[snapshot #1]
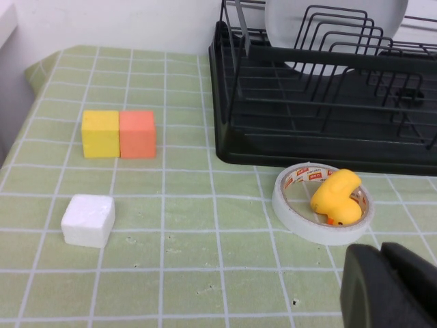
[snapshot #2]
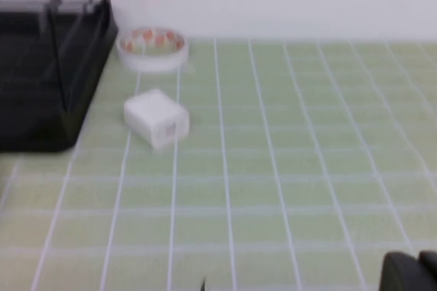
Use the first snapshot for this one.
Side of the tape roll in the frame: right.
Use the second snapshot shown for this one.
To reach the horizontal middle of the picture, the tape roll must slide right.
